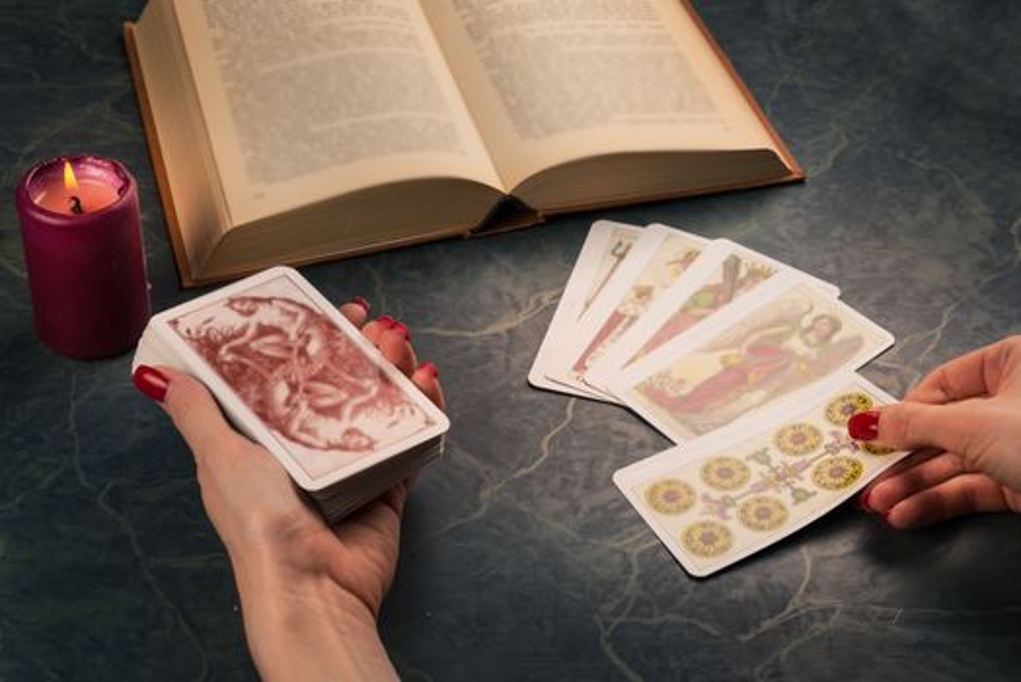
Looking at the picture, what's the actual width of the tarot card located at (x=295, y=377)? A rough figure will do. About 6 cm, judging by the image.
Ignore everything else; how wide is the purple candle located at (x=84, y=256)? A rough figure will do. The purple candle located at (x=84, y=256): about 5 cm.
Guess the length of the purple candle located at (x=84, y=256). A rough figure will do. I'd guess 8 cm.
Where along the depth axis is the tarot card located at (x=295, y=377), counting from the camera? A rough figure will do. The tarot card located at (x=295, y=377) sits about 88 cm away.
